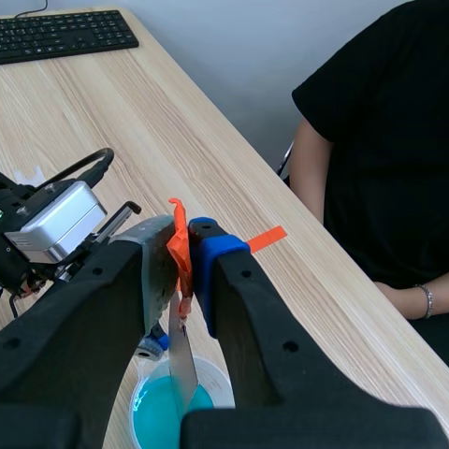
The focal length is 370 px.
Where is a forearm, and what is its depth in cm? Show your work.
Location: (311, 152)
Endpoints: (290, 167), (326, 172)
Apparent span = sqrt((326 - 290)^2 + (172 - 167)^2) = 36 px
True span ≈ 7.3 cm
Depth = focal length * true span / apparent span = 370 * 7.3 / 36 = 75.0 cm
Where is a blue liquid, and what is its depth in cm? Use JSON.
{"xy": [157, 421], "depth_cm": 35.0}
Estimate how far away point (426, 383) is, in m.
0.452
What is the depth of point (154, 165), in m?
0.570
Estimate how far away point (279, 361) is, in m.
0.063
